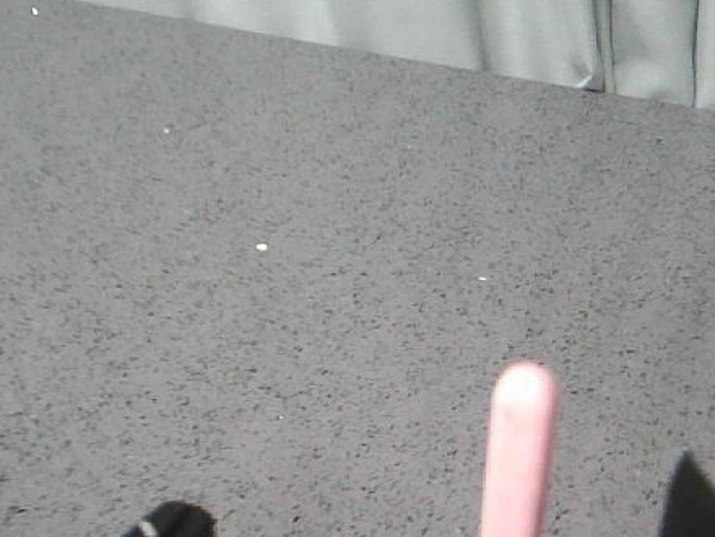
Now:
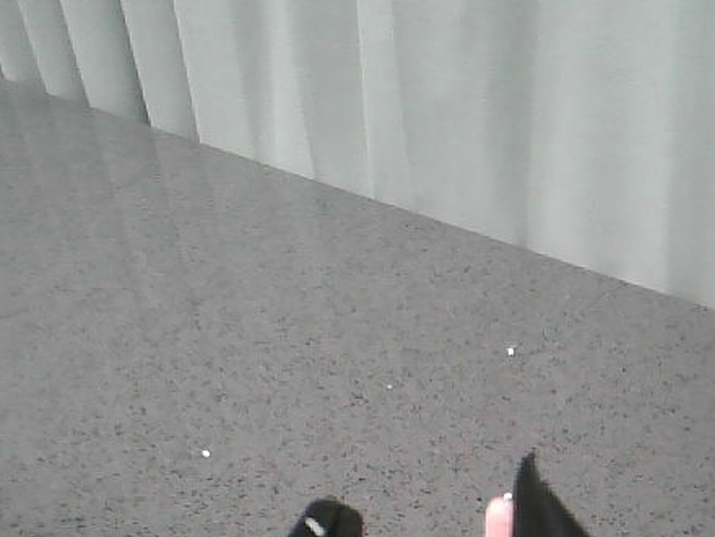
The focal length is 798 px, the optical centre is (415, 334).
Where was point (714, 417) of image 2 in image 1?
[377, 159]
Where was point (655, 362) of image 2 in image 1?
[325, 114]
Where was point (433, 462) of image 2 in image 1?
[73, 256]
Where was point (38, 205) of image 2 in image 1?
out of view
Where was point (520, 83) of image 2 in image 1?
out of view
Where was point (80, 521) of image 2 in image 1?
out of view
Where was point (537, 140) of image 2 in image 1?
out of view
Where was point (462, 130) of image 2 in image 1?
out of view
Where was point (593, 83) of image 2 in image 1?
out of view
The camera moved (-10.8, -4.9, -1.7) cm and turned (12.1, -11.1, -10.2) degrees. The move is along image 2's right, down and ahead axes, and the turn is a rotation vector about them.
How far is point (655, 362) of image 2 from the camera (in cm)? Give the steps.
In image 1: (325, 114)
Lens distortion: small
Without the rotation = (325, 114) rotated by (-12.1, 11.1, 10.2) degrees = (505, 289)
Disparity in x = 505 - 655 = -150 px
Pixels from centre = 505 - 415 = 90 px
Depth = (focal length * move right - pixels from centre * move ahead) / disparity = (798 * (-10.8) - 90 * (-1.7)) / (-150) = (-8618.4 - (-153)) / (-150) = -8465.4 / (-150) = 56.4 cm
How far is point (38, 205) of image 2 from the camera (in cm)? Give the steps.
In image 1: out of view, so can't triangulate
Depth ≈ 84.4 cm
